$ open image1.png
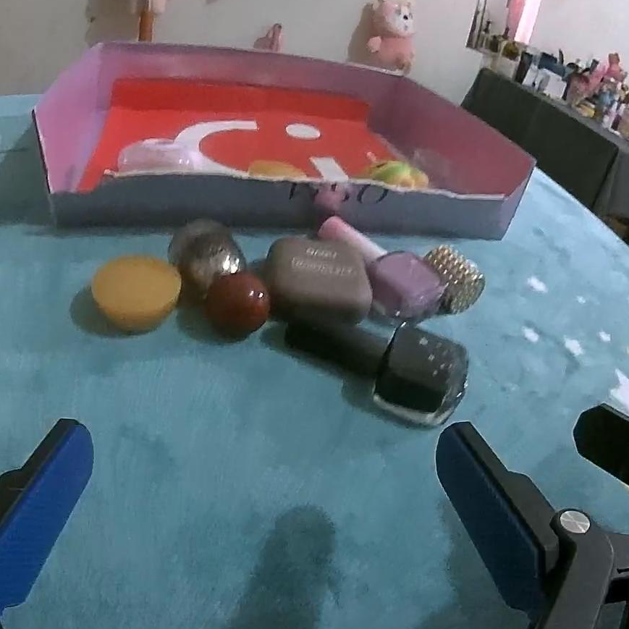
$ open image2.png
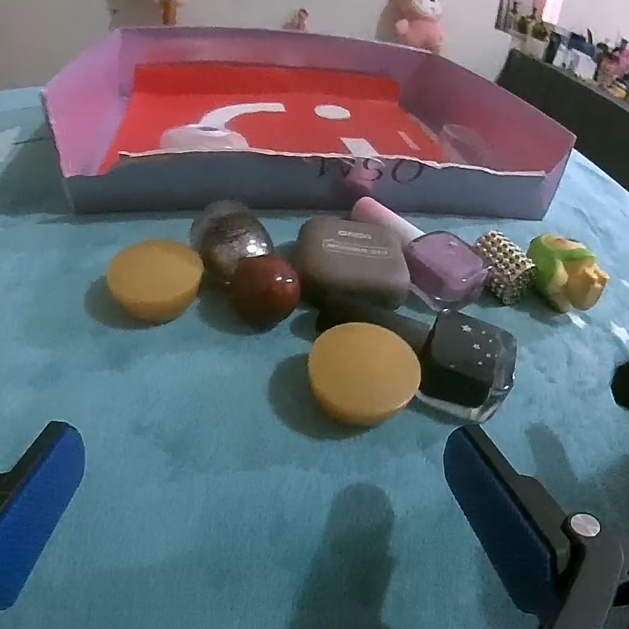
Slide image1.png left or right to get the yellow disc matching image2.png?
right
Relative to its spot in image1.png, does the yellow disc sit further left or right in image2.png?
right
